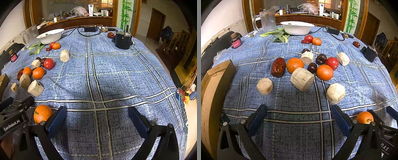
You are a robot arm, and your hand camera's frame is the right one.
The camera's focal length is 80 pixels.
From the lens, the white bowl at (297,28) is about twenty-four centimetres away.
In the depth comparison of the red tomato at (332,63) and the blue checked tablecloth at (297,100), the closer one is the blue checked tablecloth.
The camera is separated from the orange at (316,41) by twenty-two centimetres.
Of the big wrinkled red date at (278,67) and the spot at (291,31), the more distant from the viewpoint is the spot at (291,31).
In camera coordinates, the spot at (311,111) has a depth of eleven centimetres.
